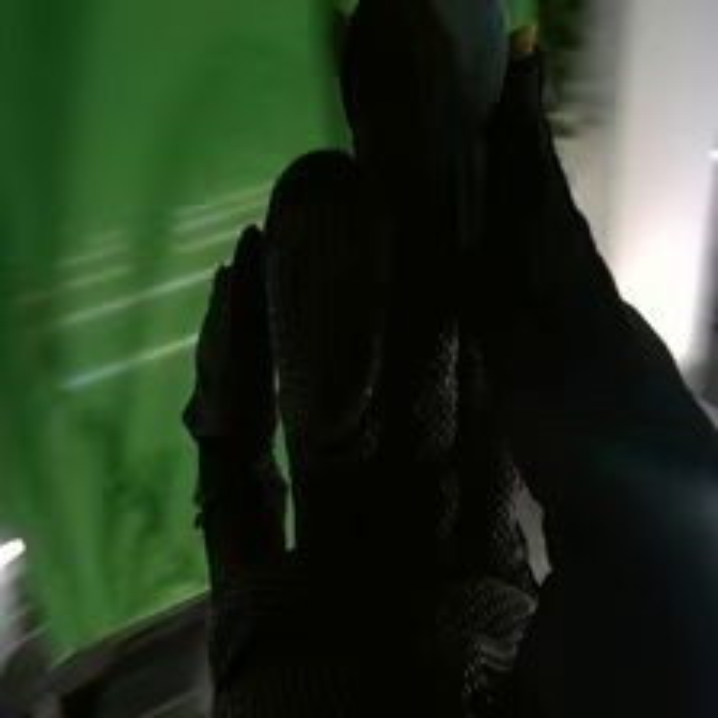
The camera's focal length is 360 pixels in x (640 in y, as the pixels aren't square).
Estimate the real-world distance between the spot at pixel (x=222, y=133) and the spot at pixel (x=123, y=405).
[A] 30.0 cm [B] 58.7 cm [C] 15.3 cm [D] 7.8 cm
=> [B]
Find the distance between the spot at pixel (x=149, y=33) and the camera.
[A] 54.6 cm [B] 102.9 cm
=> [B]
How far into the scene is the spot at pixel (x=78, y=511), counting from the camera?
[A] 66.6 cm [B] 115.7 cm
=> [B]
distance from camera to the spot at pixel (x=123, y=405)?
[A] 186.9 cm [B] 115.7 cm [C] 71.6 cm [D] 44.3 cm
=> [B]
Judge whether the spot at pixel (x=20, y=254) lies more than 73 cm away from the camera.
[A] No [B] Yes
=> [B]
